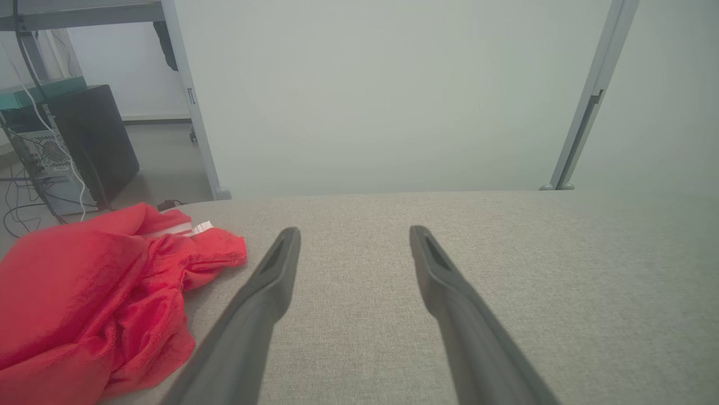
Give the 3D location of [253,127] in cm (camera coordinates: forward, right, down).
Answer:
(67.7, -25.1, -16.5)

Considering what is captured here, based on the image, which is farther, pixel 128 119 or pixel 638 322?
pixel 128 119

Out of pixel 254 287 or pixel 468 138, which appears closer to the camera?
pixel 254 287

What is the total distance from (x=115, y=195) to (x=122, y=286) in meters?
1.408

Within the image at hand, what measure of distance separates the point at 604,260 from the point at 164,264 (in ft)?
1.466

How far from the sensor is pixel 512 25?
59.0 cm

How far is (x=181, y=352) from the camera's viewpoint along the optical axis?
211mm

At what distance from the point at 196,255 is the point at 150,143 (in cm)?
201.6

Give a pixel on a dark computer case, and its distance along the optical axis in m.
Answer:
(89,140), 1.074 m

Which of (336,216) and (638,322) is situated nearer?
(638,322)

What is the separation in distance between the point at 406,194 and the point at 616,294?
27.6 centimetres

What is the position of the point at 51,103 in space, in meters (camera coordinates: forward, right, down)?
(0.880, -1.027, -0.311)

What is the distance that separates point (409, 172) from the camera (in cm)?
74.7

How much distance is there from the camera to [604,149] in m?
0.750

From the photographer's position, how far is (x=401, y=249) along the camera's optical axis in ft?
1.049

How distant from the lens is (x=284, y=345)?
0.224 metres

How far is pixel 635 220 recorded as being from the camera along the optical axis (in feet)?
1.247

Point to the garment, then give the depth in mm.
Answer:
[95, 298], 164 mm

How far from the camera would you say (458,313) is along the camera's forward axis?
69 mm
